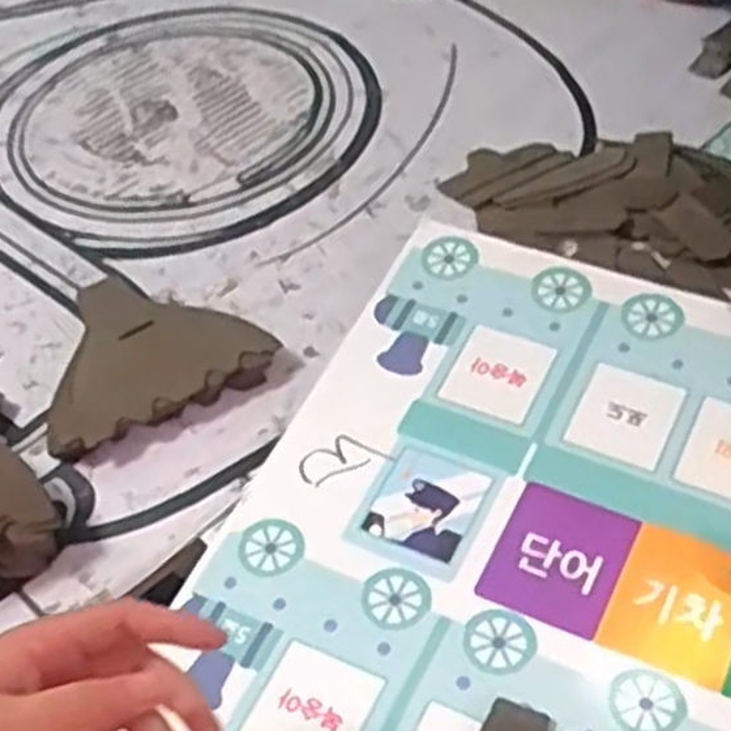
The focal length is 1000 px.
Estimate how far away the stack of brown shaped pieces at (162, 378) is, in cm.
71.2
